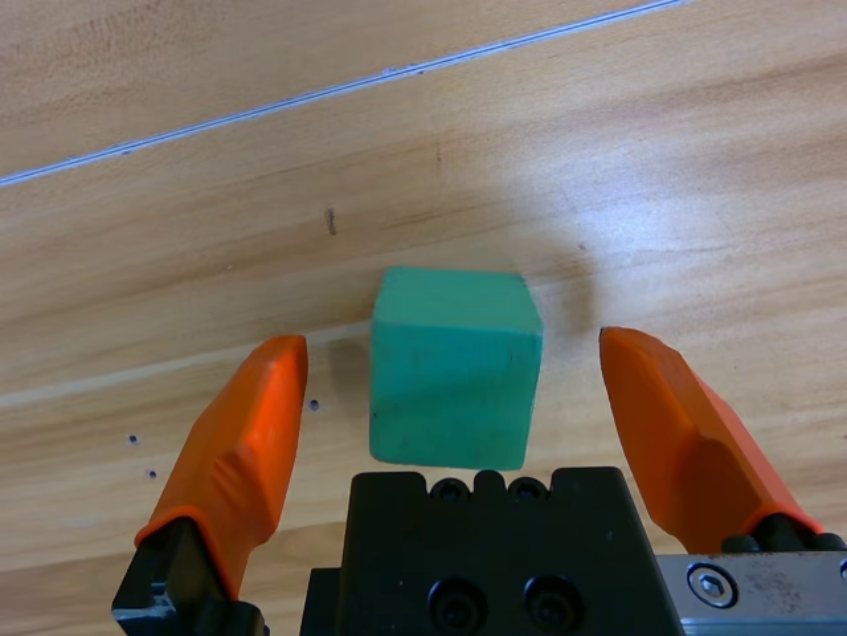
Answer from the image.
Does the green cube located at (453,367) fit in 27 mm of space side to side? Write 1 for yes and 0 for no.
0
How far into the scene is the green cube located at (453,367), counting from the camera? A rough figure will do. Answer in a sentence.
The depth of the green cube located at (453,367) is 122 mm.
